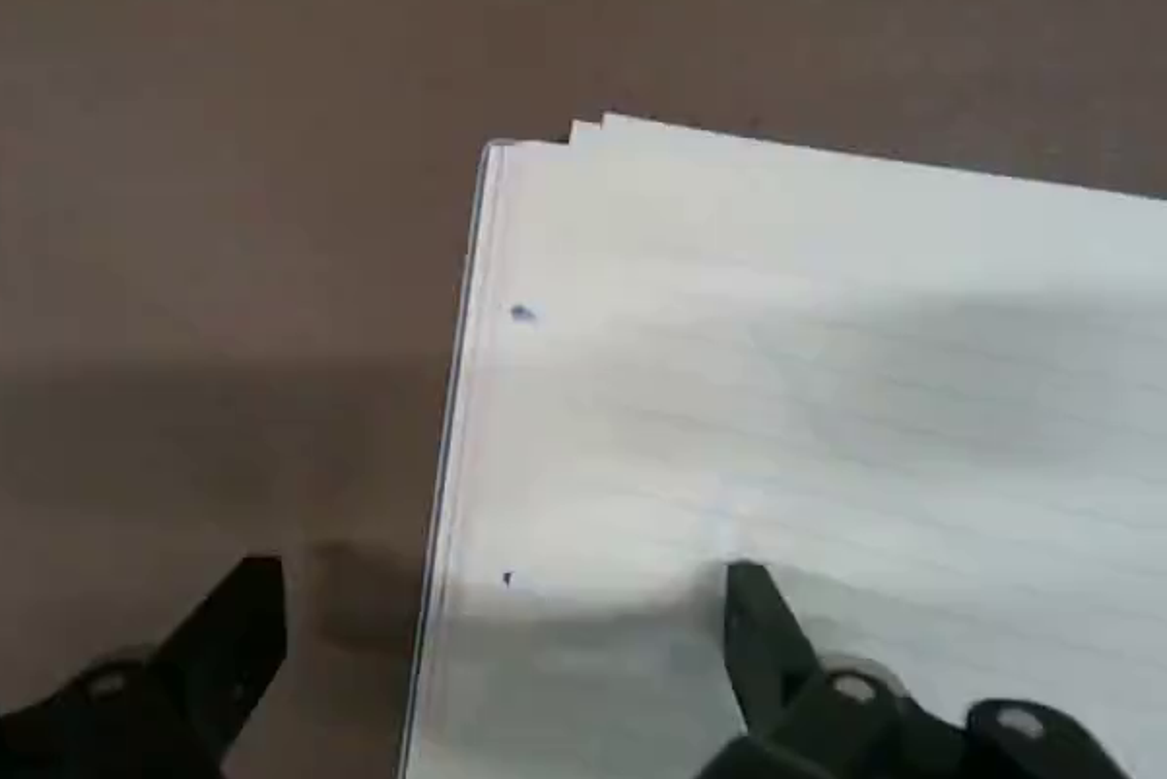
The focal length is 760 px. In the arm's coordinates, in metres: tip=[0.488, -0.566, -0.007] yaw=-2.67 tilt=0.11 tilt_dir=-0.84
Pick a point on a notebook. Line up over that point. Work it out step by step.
Notebook: pixel (866, 375)
Where the gripper would land: (509, 571)
Error right in the image ≈ 0.069 m
Error up in the image ≈ 0.042 m
Image right, in the arm's axes = (cos(yaw), sin(yaw)) = (cos(-2.67), sin(-2.67)) = (-0.891, -0.454)
Image up, in the arm's axes = (-sin(yaw), cos(yaw)) = (0.454, -0.891)
Move = error right * image right + error up * image up = 0.069 * (-0.891, -0.454) + 0.042 * (0.454, -0.891) = (-0.042, -0.069) m
New position = tip + move = (0.488, -0.566) + (-0.042, -0.069) = (0.446, -0.635) m
Distance to move = sqrt((-0.042)^2 + (-0.069)^2) = 0.081 m
Lined up before moving (within 0.02 m)? 0.081 >= 0.02, so no
